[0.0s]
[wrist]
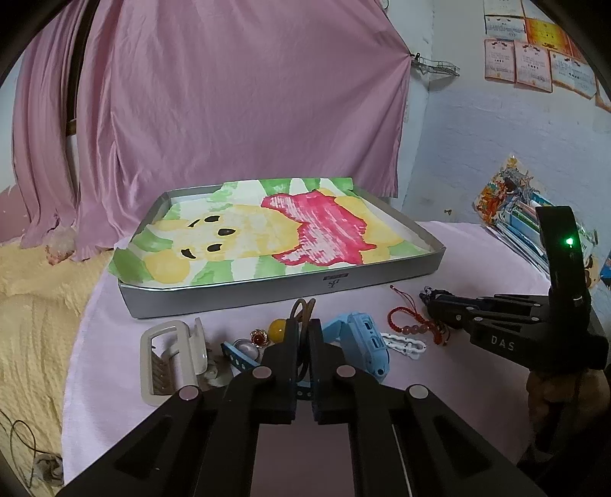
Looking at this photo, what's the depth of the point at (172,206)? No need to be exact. 13 inches.
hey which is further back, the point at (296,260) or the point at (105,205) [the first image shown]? The point at (105,205).
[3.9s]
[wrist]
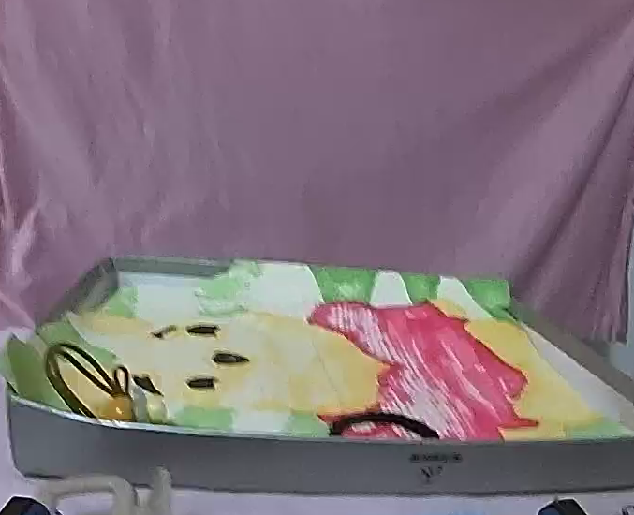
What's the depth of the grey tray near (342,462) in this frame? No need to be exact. 9 inches.
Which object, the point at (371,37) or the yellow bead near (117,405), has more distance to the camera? The point at (371,37).
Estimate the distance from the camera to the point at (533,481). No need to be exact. 10 inches.
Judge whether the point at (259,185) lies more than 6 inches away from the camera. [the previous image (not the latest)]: Yes.
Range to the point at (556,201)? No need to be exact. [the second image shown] 45 inches.
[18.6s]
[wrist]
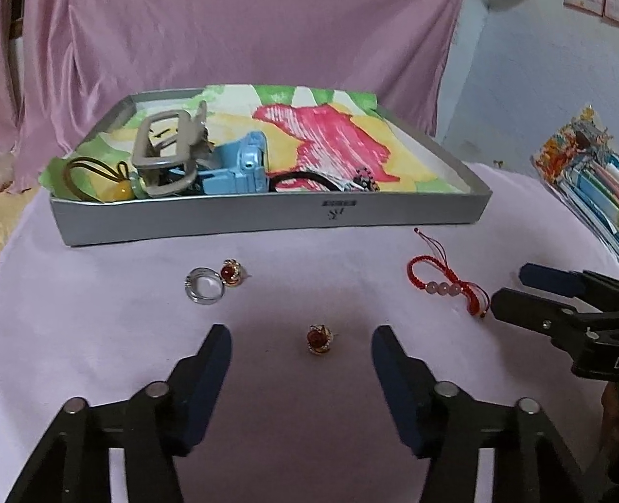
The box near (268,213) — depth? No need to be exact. 7 inches.
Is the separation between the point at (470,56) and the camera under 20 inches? No.
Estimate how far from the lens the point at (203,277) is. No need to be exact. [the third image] 6 inches.
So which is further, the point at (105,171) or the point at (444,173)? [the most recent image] The point at (444,173).
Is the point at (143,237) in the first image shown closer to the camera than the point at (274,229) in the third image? No.
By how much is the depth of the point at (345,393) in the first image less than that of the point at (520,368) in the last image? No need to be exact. 3 inches.
